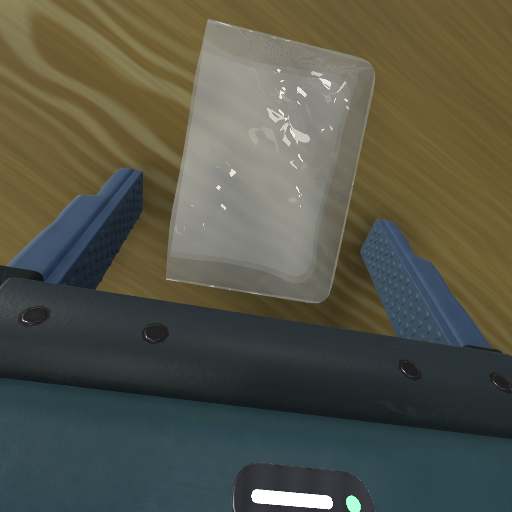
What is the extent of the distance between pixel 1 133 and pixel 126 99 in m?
0.058

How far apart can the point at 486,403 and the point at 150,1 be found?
19.1 centimetres

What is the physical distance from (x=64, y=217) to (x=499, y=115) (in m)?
0.207

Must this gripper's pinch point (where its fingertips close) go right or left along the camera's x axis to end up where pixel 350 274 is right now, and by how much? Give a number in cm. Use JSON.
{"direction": "right", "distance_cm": 4.8}

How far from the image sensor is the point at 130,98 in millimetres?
151

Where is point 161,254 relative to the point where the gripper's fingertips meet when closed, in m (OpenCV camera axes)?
(-0.049, 0.019, 0.009)

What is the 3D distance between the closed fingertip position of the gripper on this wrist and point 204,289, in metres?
0.048

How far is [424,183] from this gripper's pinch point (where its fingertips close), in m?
0.089

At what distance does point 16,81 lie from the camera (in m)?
0.145

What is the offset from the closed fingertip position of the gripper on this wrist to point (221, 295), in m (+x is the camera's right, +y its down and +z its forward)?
(-0.020, 0.040, 0.014)

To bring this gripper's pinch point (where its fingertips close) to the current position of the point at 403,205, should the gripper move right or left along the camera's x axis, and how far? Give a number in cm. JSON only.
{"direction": "right", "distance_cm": 7.5}

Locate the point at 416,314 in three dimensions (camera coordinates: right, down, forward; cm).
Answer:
(5.5, 2.0, 11.1)

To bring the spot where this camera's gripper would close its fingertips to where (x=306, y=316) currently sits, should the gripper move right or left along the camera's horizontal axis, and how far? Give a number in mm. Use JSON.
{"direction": "right", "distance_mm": 25}

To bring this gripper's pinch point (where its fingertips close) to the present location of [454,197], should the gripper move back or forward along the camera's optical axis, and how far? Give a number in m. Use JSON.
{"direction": "forward", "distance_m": 0.020}

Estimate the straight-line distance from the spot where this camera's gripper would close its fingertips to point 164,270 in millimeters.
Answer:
55

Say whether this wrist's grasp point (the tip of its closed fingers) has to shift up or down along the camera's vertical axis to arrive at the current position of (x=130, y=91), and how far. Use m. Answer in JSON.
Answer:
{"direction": "up", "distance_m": 0.057}

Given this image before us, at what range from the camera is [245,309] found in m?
0.167

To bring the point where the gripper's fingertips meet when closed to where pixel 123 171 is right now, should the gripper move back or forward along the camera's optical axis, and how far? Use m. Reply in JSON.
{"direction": "back", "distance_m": 0.018}

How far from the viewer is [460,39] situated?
162 mm

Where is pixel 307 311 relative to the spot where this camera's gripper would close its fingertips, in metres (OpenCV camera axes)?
(0.025, 0.049, 0.019)
